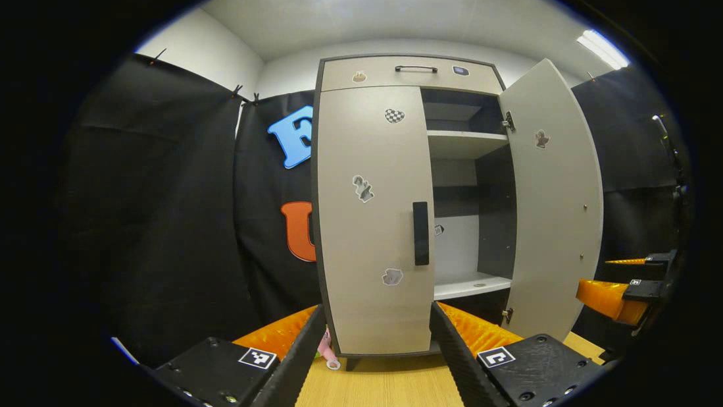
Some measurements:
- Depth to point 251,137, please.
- about 36 inches
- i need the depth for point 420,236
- about 16 inches
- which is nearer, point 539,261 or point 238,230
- point 539,261
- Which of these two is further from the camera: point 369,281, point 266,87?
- point 266,87
